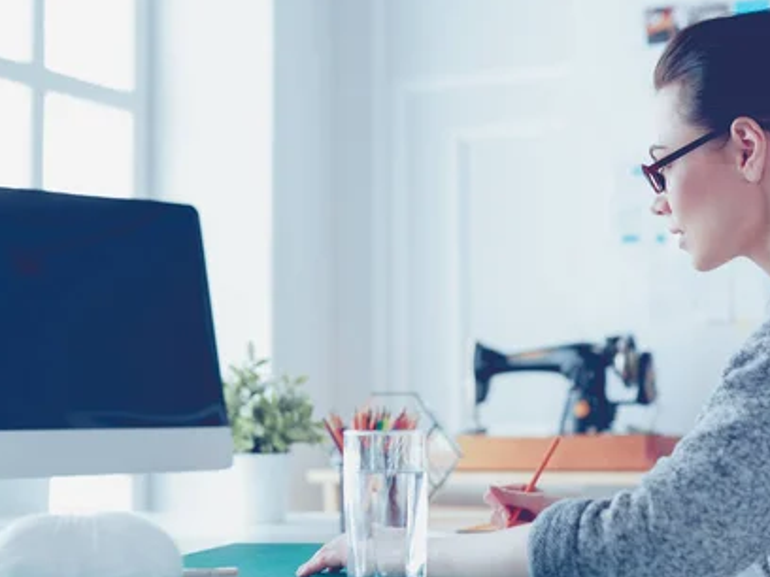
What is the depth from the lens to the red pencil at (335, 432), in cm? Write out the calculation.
Edge pixels: (327, 417), (343, 453)
True size parallel to the image plane ≈ 5.1 cm
Apparent size = √((343 - 327)² + (453 - 417)²) = 39 px
Focal length ≈ 1480 px
Depth = focal length × true size / apparent size = 1480 × 5.1 / 39 = 193.5 cm
